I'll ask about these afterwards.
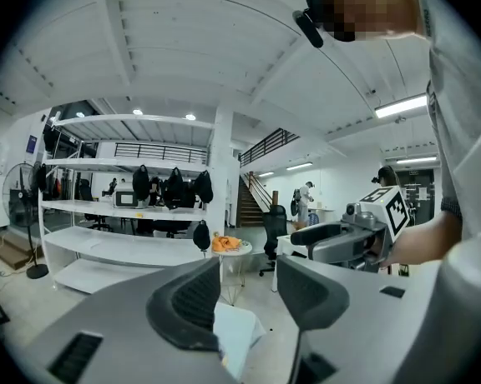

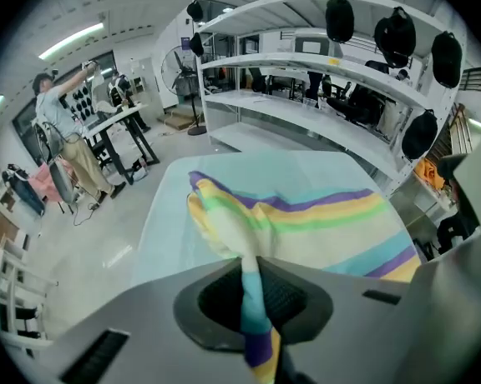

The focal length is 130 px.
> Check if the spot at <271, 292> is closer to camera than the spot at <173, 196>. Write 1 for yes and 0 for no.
1
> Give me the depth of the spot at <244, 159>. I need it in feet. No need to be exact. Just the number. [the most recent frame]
1
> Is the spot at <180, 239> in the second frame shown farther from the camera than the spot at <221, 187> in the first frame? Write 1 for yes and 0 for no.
0
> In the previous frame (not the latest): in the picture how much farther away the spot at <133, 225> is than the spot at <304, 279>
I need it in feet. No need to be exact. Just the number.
6
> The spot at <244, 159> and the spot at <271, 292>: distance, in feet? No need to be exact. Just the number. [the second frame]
1
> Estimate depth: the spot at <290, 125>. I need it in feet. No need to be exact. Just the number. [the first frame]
7
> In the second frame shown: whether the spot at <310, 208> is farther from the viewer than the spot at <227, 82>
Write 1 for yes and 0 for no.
0
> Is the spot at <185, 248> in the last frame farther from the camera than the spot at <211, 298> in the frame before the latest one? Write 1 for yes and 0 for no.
1
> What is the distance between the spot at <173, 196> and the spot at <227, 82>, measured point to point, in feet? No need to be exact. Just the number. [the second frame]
19
